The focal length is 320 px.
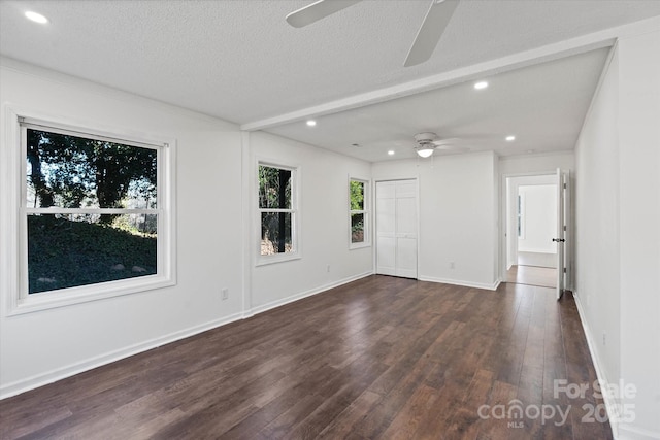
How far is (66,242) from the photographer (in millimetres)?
2781

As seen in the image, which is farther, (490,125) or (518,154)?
(518,154)

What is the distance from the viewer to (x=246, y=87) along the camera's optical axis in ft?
9.62

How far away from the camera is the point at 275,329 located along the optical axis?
3.71m

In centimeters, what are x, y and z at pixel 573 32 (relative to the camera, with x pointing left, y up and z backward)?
(-156, 120, -202)

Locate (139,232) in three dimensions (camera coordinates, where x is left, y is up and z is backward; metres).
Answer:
(1.98, -0.13, -3.29)

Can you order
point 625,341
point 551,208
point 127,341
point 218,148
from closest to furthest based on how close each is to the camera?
1. point 625,341
2. point 127,341
3. point 218,148
4. point 551,208

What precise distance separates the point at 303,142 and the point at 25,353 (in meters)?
4.00

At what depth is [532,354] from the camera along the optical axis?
2996 millimetres

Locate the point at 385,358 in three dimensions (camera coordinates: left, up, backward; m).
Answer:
(-0.52, -1.29, -2.95)

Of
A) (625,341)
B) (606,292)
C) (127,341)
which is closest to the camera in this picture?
(625,341)

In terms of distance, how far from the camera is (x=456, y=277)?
5.93 meters

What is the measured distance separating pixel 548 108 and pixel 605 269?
1.83 metres

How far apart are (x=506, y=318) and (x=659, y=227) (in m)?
2.55

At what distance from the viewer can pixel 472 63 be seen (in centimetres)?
245

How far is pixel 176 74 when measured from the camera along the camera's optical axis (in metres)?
2.66

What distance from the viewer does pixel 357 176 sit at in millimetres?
6469

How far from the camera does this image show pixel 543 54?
7.19 ft

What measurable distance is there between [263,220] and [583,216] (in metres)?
4.31

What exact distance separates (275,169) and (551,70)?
3.50 meters

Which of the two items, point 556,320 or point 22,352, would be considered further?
point 556,320

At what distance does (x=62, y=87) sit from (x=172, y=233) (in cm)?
156
